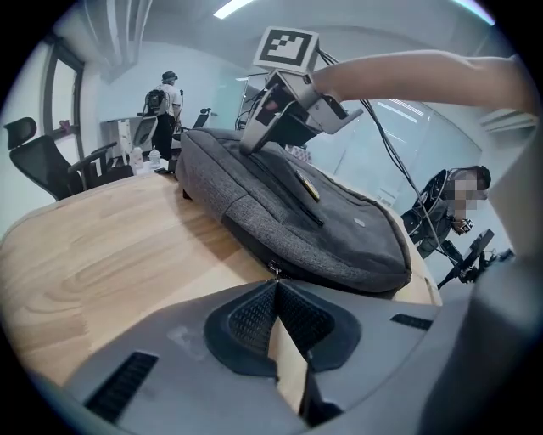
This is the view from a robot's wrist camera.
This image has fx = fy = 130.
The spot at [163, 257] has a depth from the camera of 10 cm.
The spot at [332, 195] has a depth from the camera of 27 cm.
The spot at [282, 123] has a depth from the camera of 16 cm.
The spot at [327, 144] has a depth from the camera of 204 cm.
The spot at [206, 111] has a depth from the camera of 219 cm.
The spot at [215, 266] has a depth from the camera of 12 cm.
